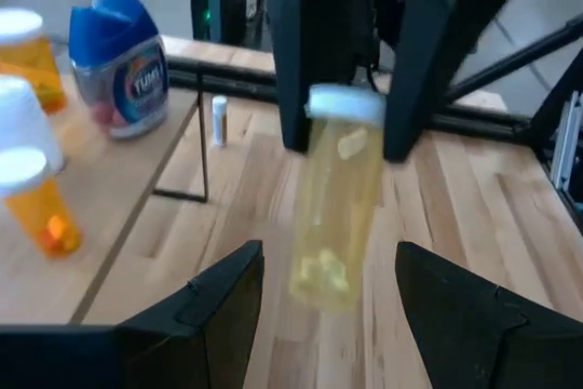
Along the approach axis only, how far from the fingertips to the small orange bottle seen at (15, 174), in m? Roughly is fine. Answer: 0.06 m forward.
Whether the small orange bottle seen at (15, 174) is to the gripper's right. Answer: no
